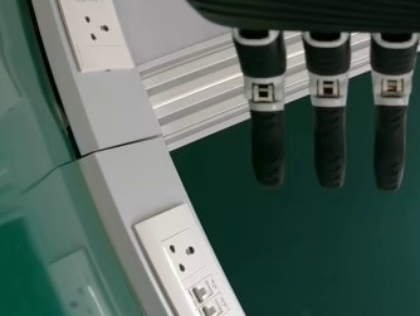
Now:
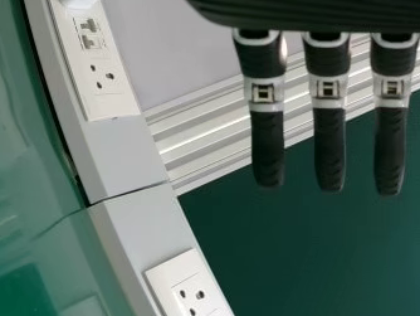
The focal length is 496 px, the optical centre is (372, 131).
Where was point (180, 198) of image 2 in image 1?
[172, 153]
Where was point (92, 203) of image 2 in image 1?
[83, 154]
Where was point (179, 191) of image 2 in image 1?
[171, 147]
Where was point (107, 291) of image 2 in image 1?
[95, 244]
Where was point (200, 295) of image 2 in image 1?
[190, 250]
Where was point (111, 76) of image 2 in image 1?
[105, 28]
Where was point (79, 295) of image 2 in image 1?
[68, 248]
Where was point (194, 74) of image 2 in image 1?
[190, 29]
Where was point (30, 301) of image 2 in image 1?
[18, 253]
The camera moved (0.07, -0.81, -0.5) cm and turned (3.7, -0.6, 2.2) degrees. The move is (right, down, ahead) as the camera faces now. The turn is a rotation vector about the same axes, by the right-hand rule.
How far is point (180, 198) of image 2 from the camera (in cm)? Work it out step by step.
Match in image 1: (172, 153)
Lens distortion: too large to triangulate
Depth by eye ≈ 50.3 cm
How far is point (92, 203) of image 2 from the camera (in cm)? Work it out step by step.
Match in image 1: (83, 154)
Lens distortion: too large to triangulate
Depth by eye ≈ 38.6 cm
